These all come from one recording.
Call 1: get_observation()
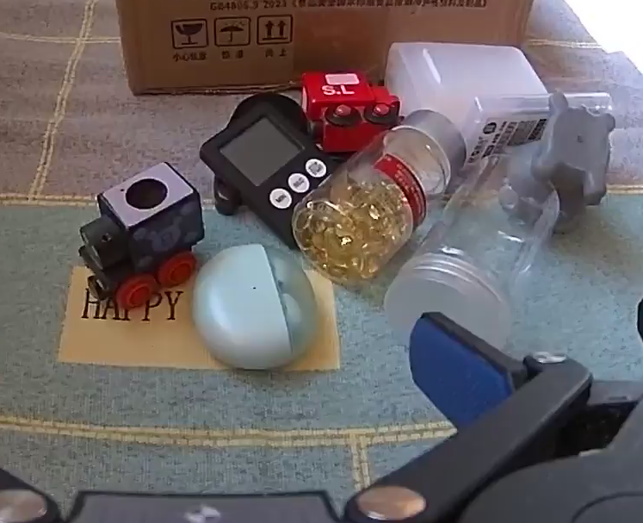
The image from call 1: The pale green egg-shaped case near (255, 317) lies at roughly 25.8 cm from the camera.
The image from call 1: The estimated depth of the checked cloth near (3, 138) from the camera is 33.4 cm.
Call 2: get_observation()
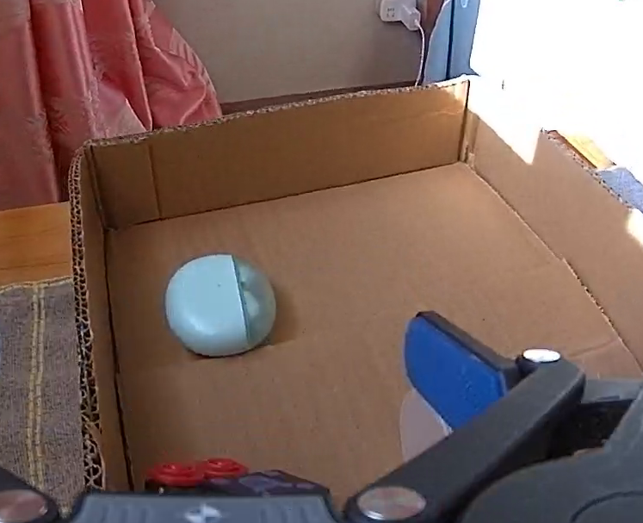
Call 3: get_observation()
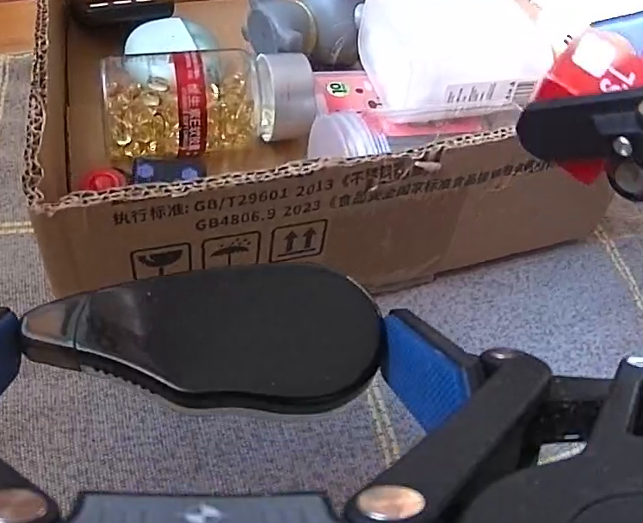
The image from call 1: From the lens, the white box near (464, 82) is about 33.9 cm away.
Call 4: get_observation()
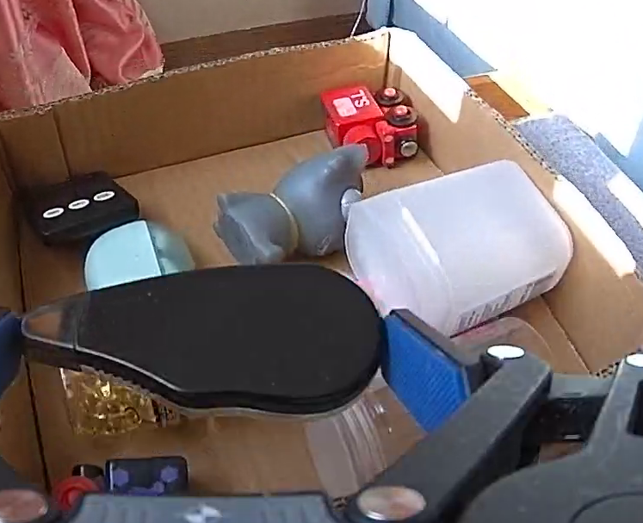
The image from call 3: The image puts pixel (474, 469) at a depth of 7.4 cm.
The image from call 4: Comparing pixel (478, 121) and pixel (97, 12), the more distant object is pixel (97, 12).
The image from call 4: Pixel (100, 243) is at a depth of 29.3 cm.
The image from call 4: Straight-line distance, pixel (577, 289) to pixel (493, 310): 4.6 cm.
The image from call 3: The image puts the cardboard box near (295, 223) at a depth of 21.9 cm.
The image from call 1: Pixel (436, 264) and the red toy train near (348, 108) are 12.1 cm apart.
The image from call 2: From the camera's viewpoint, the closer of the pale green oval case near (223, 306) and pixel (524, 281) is the pale green oval case near (223, 306).
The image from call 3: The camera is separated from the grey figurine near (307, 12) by 32.0 cm.
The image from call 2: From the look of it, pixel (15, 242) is 36.7 cm from the camera.
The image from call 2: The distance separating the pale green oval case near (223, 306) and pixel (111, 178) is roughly 11.0 cm.
